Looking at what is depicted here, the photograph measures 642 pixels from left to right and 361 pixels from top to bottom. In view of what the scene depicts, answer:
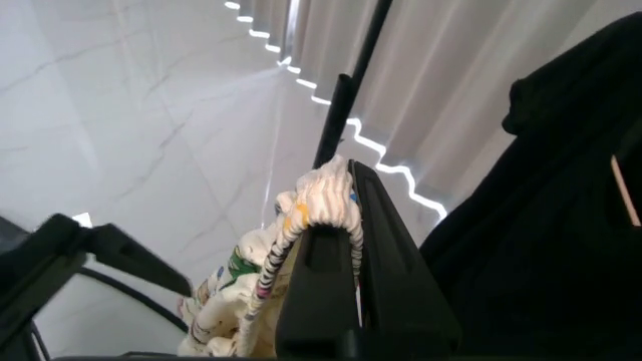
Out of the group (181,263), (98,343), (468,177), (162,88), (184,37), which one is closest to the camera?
(98,343)

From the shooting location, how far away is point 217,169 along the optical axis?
131.8 centimetres

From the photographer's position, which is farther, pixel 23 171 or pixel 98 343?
pixel 23 171

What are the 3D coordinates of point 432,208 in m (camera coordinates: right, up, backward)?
(0.486, -0.129, -1.404)

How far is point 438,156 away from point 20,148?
1.588 m

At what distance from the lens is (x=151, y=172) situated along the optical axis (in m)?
1.243

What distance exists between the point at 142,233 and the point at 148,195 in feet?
0.525

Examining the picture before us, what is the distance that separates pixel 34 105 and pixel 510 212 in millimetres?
1720

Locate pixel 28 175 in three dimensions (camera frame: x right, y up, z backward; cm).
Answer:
(-101.7, 0.6, -112.0)

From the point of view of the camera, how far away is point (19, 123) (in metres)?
1.248

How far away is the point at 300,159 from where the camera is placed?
145.1cm

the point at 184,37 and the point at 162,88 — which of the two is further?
the point at 184,37

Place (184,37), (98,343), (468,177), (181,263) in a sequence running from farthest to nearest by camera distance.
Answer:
(184,37) > (468,177) > (181,263) > (98,343)

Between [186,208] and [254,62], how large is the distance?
102.4 cm

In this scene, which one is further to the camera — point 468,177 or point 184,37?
point 184,37

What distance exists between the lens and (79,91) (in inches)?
56.43

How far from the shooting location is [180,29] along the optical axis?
1.911m

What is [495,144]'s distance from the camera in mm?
1109

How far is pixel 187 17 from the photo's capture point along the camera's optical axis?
6.576ft

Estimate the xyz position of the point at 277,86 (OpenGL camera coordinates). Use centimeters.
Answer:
(-22.9, 49.1, -175.1)

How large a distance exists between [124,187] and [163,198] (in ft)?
0.477

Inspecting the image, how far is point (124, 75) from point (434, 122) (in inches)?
57.16

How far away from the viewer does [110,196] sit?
1143 mm
